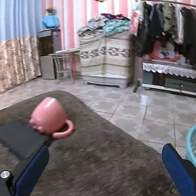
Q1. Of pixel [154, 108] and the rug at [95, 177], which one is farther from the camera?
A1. Pixel [154, 108]

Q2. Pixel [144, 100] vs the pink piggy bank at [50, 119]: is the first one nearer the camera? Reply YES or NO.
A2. NO

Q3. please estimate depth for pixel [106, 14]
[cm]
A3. 191.8 cm

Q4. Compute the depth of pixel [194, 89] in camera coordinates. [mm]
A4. 1617 mm

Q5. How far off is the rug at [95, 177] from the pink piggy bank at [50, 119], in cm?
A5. 15.4 cm

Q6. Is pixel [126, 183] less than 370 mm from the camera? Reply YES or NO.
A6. YES

